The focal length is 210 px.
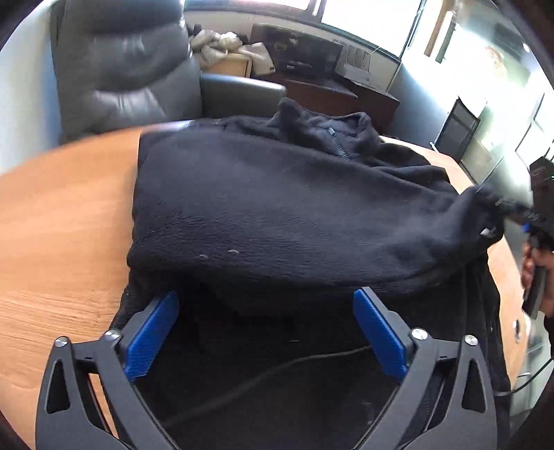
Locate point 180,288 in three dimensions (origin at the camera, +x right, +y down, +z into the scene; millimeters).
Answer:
(-48, 33, 108)

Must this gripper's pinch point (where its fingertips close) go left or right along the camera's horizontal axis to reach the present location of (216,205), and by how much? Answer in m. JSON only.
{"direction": "left", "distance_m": 0.028}

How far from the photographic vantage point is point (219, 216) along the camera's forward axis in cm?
11.2

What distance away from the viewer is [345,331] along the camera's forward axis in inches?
5.44

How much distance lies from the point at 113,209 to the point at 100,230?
0.028m

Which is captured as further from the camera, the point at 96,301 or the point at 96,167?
the point at 96,167

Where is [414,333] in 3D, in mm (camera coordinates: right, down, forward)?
(57, 41, 62)

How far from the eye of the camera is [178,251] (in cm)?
9.4

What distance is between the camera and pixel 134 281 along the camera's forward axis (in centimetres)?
10.8

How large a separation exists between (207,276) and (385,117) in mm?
1852

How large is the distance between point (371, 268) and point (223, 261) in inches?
3.60

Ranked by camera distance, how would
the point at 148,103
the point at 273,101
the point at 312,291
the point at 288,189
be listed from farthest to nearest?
the point at 273,101 > the point at 148,103 > the point at 288,189 > the point at 312,291

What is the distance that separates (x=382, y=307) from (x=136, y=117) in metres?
0.737

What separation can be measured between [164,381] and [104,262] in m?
0.113

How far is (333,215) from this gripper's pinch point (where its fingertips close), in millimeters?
68

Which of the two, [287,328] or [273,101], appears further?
[273,101]

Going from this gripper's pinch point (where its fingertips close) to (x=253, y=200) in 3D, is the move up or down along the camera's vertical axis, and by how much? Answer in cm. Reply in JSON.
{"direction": "up", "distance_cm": 5.3}

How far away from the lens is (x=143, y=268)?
0.093m

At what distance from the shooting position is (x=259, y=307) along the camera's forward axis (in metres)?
0.112

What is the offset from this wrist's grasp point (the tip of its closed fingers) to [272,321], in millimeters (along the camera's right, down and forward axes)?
(3, 28, 7)

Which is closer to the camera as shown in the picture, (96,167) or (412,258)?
(412,258)

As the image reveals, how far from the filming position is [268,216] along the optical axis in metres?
0.126

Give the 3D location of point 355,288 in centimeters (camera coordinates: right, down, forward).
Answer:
(5.2, 3.5, 11.7)

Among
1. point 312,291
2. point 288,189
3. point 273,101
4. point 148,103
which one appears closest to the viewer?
point 312,291

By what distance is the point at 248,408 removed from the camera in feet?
0.337

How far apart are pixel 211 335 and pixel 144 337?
6.5 centimetres

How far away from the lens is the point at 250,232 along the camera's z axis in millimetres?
113
